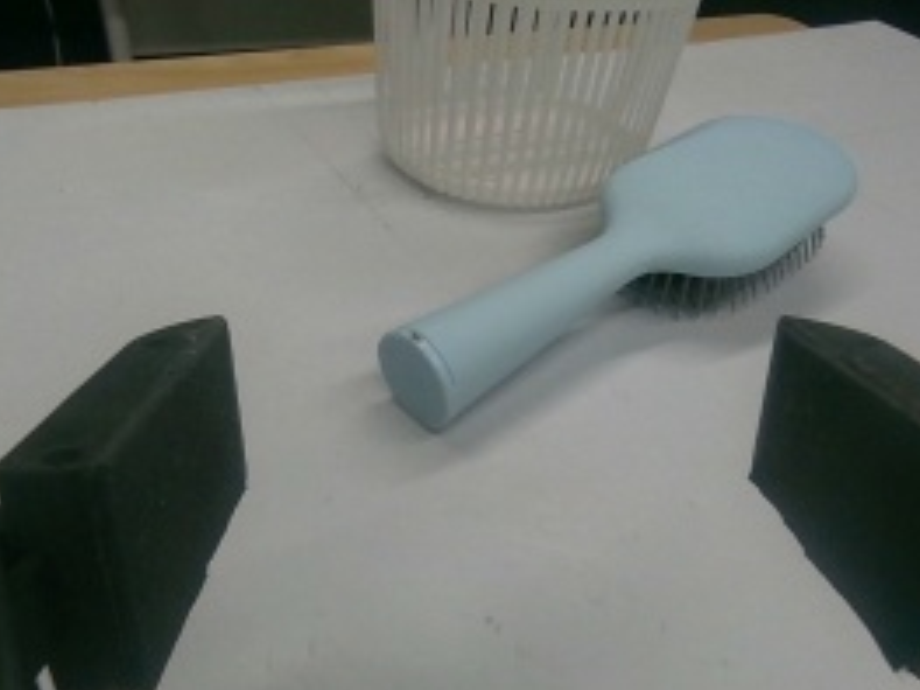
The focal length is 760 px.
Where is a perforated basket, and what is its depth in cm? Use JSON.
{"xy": [519, 85], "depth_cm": 28.7}
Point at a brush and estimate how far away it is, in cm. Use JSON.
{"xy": [722, 204], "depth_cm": 27.5}
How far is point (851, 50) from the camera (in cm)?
58.2
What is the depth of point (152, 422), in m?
0.08
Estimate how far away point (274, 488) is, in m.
0.20
